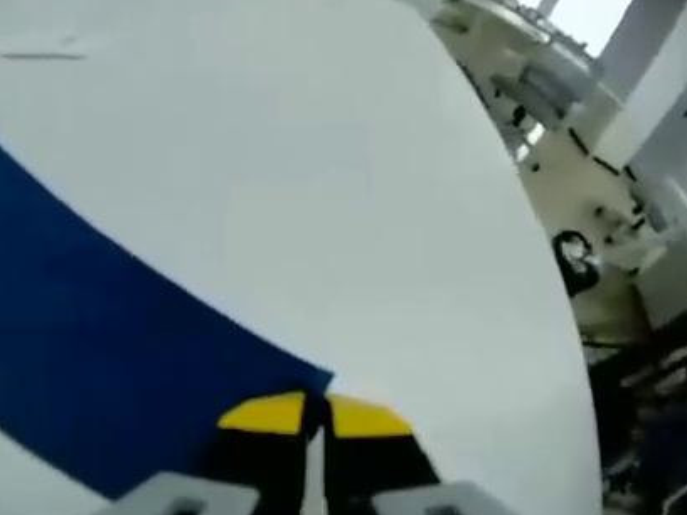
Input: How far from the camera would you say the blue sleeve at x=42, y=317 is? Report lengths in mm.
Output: 118
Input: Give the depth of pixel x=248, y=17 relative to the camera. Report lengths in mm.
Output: 368
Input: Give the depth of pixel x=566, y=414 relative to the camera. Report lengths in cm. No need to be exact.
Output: 17
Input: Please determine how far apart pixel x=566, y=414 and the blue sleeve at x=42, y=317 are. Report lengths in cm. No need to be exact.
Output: 29
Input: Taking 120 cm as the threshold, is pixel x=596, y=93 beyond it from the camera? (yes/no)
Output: Yes.
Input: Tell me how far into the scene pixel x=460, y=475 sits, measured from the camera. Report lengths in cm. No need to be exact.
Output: 14
